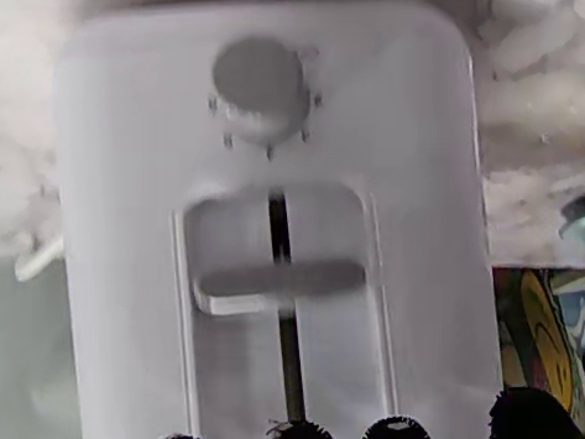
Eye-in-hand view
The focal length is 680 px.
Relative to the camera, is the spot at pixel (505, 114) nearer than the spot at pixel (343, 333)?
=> no
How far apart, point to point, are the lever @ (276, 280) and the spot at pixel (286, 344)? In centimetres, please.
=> 1.8 cm
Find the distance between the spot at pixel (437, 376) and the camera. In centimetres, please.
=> 18.7 cm
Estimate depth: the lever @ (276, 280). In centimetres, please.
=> 19.2 cm
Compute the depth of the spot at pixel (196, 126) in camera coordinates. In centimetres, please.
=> 20.0 cm
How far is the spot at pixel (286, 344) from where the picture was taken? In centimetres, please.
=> 19.3 cm
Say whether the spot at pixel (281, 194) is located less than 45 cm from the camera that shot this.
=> yes
